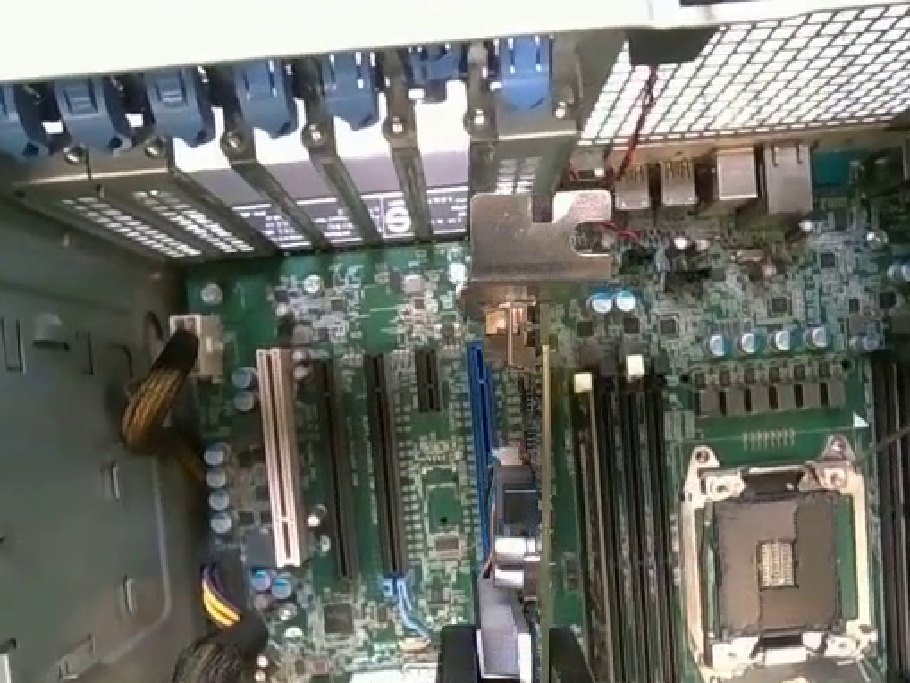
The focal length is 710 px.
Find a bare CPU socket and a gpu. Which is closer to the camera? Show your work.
Bare CPU socket: at (778, 558), depth ≈ 28.7 cm
Gpu: at (515, 530), depth ≈ 14.6 cm
Depths: 14.6 < 28.7
Closer to the camera: gpu
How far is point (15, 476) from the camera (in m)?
0.18
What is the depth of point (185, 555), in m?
0.28
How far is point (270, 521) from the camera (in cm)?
28.8
